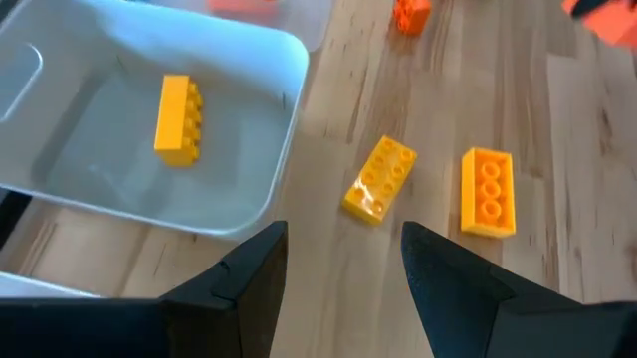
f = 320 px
| gripper advance to level with the yellow brick | 0.143 m |
| left or right from the jaws to the yellow brick | left |
| Up or down in image to aim the gripper at the yellow brick | up |
